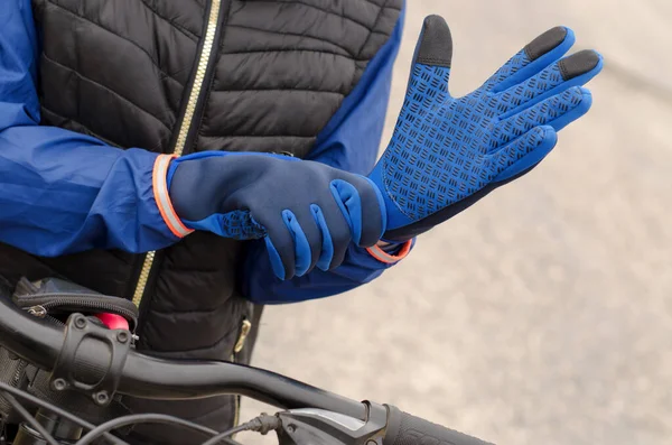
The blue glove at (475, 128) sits 1.27 m from the camera.
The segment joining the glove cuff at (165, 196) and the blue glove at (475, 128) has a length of 0.28 m.
